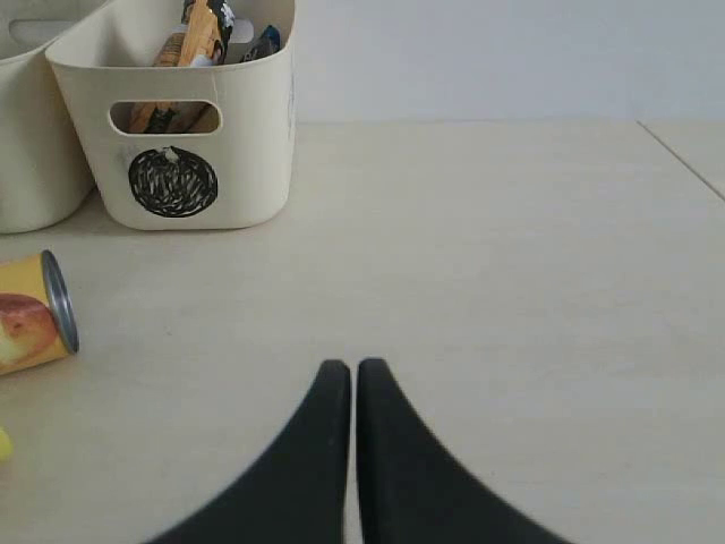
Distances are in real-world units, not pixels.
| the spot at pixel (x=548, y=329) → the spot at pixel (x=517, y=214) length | 6 inches |
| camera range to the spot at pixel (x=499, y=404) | 13 inches |
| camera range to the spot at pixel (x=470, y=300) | 16 inches |
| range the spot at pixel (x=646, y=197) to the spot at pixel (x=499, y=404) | 12 inches |
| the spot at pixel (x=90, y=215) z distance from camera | 20 inches |
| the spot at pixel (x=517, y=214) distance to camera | 20 inches |
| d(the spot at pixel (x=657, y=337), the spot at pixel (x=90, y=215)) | 18 inches |
